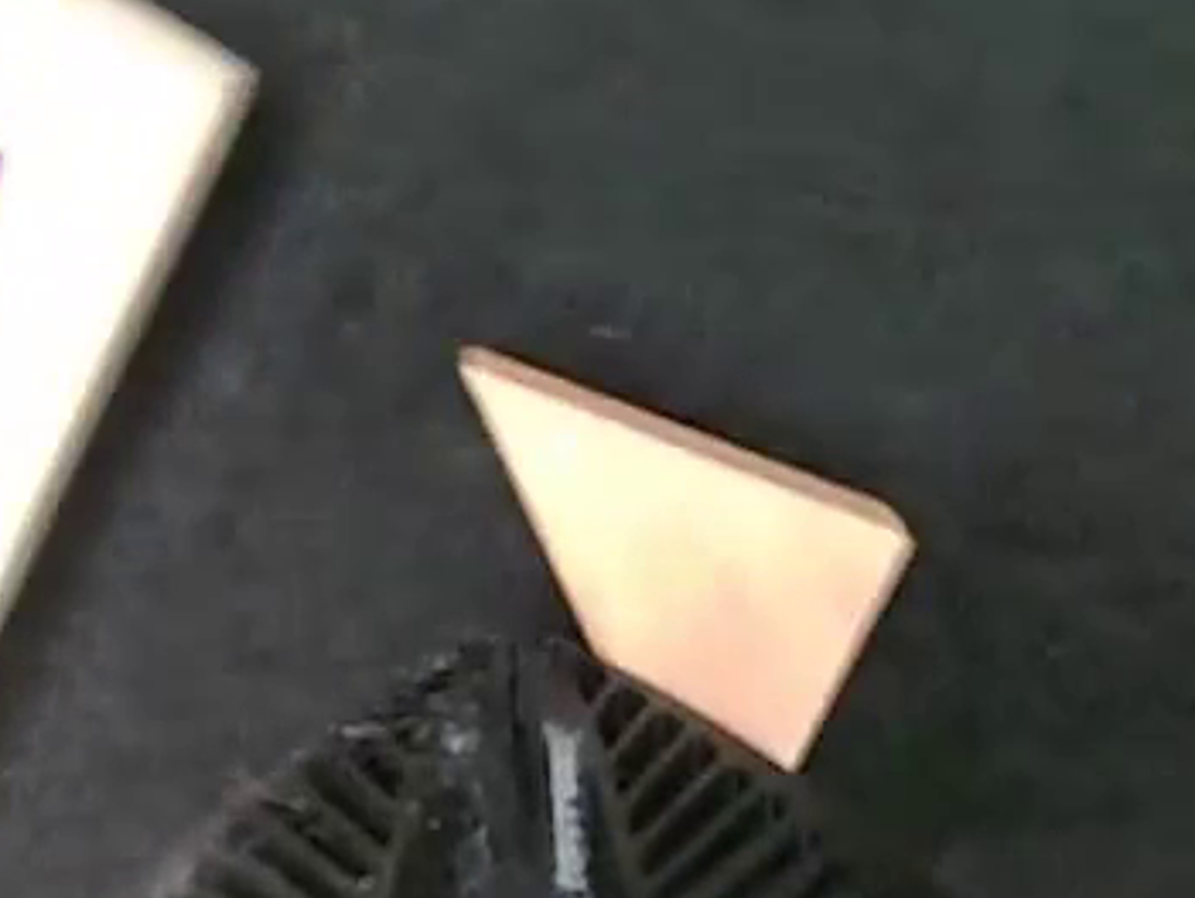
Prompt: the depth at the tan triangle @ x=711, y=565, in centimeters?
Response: around 11.5 cm

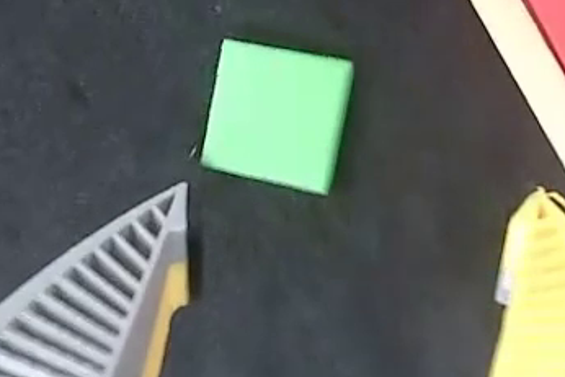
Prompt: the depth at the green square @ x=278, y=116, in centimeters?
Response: around 19.4 cm

